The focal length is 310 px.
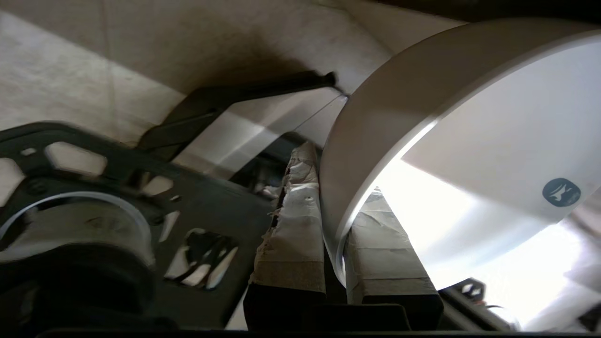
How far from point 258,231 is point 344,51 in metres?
0.54

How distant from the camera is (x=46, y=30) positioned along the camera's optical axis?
0.52 m

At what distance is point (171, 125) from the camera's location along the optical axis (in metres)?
0.46

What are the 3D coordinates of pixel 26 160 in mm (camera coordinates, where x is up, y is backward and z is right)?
(8, -207, -187)

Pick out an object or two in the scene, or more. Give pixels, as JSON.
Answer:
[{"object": "white dish", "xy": [469, 141]}]

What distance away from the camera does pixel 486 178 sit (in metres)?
0.19

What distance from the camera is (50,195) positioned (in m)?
0.20

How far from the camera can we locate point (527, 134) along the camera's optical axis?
0.553 feet

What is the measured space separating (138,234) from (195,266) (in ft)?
0.38

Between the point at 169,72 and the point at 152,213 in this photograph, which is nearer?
the point at 152,213

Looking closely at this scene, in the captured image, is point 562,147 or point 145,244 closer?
point 562,147

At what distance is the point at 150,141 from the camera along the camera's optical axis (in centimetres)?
47.5

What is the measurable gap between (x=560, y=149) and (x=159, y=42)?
0.63m

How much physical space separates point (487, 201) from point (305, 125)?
12.99 inches

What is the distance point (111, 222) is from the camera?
0.20 metres

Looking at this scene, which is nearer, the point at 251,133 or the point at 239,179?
the point at 251,133

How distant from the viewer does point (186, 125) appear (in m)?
0.47

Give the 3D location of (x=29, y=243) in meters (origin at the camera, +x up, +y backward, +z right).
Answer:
(-0.036, -0.157, -0.140)
